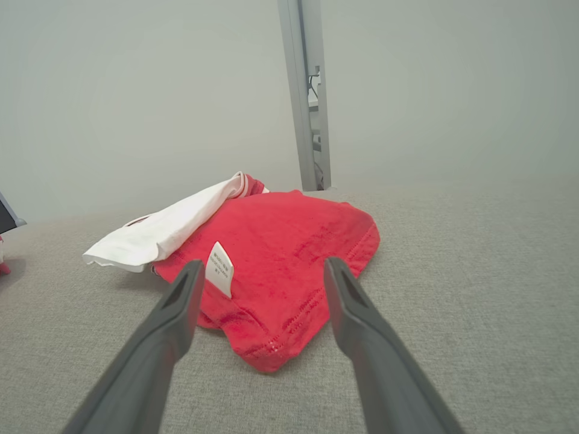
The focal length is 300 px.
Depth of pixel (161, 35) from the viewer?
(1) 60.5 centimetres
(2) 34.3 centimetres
1
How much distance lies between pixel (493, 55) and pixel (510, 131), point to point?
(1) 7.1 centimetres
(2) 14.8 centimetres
2
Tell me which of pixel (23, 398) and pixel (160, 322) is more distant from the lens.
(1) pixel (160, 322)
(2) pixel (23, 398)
2
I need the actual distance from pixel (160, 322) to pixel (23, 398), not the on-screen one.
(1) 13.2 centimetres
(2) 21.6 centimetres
2
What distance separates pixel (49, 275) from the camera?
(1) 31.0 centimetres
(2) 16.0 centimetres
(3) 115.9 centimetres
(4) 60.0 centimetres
1
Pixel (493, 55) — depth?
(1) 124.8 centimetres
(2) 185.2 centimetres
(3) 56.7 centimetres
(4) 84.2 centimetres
3
